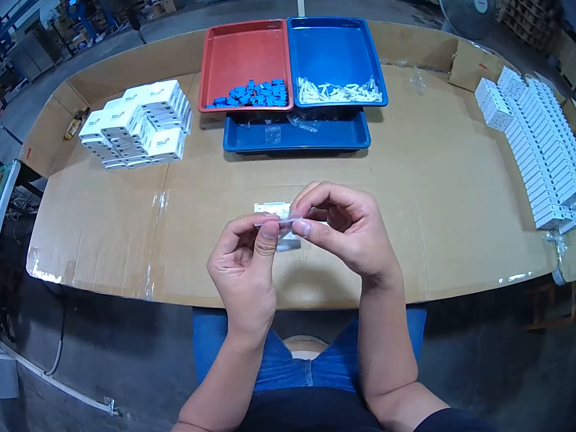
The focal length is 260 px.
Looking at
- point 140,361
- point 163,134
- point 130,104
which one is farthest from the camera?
point 140,361

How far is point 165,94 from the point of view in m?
0.53

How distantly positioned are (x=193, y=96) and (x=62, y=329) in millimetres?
1668

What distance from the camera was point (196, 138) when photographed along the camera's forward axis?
0.65 metres

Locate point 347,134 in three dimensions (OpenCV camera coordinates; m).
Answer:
(0.156, -0.209, 0.623)

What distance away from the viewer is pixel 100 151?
0.55 meters

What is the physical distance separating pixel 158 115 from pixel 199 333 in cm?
57.7

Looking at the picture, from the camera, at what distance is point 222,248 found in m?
0.25

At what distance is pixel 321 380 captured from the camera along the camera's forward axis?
414 mm

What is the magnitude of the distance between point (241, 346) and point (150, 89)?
63.9 centimetres

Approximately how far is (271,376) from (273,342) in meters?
0.09

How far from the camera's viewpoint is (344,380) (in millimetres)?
412

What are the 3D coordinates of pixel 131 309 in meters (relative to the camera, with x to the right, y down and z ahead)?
(-0.824, 0.504, 1.111)

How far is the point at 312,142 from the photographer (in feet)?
2.01

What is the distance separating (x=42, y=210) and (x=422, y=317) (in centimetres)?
119.4

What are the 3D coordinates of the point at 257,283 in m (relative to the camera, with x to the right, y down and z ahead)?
(-0.029, 0.067, 0.247)

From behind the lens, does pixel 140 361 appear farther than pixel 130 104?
Yes

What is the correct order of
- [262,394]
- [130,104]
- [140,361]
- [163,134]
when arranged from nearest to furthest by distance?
[262,394], [130,104], [163,134], [140,361]

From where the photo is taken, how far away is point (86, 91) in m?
0.72

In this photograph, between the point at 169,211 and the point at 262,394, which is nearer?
the point at 262,394

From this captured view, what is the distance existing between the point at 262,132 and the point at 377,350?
55.3 cm

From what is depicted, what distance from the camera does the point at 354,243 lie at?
0.793 ft
